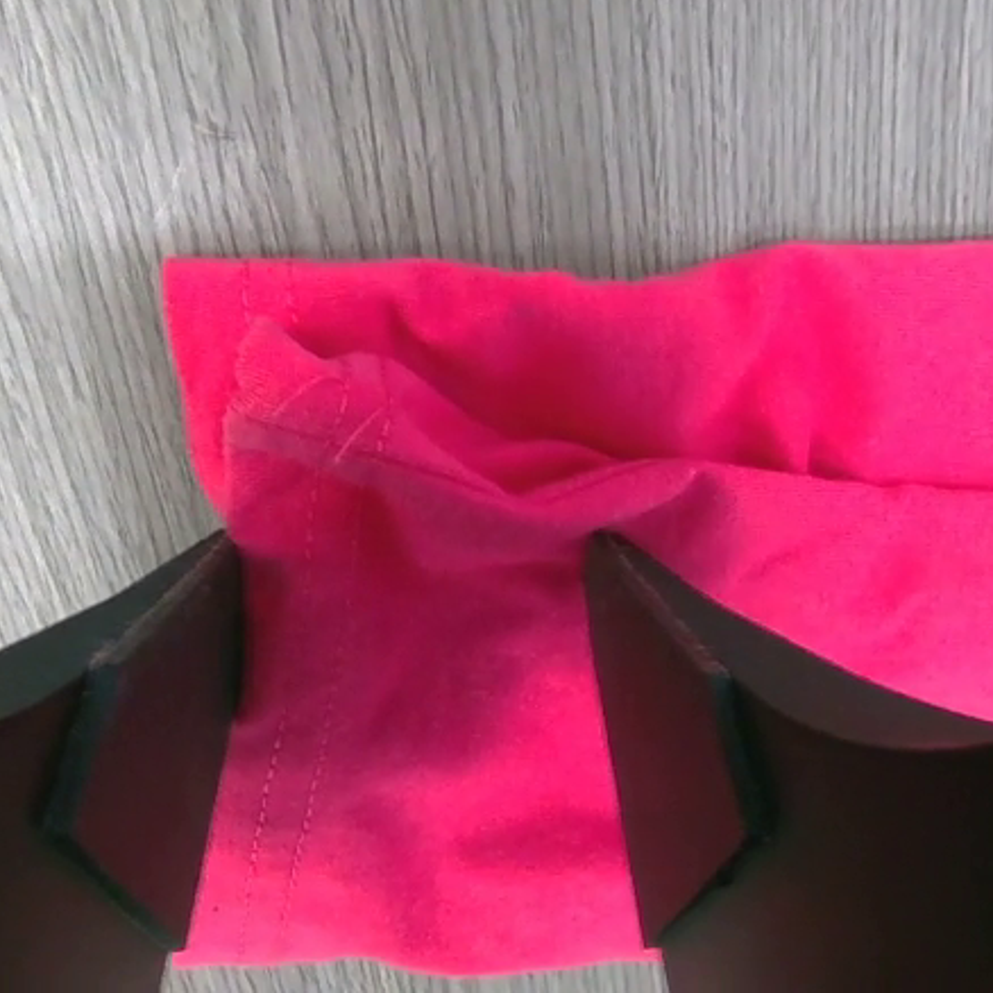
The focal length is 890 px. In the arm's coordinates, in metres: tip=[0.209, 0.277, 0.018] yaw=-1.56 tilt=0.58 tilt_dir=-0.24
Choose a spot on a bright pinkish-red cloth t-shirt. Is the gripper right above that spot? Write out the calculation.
Bright pinkish-red cloth t-shirt: pixel (883, 447)
Going straight down, the gripper lands at: (413, 555)
Gap right in the image ≈ 0.081 m
Gap up in the image ≈ 0.017 m
Image right, in the arm's axes = (cos(yaw), sin(yaw)) = (cos(-1.56), sin(-1.56)) = (0.011, -1.000)
Image up, in the arm's axes = (-sin(yaw), cos(yaw)) = (1.000, 0.011)
Move = gap right × image right + gap up × image up = 0.081 × (0.011, -1.000) + 0.017 × (1.000, 0.011) = (0.018, -0.081) m
Goal = tip + move = (0.209, 0.277) + (0.018, -0.081) = (0.227, 0.196) m
Distance to move = √(0.018² + (-0.081)²) = 0.083 m
Lined up (within 0.02 m)? 0.083 ≥ 0.02, so no
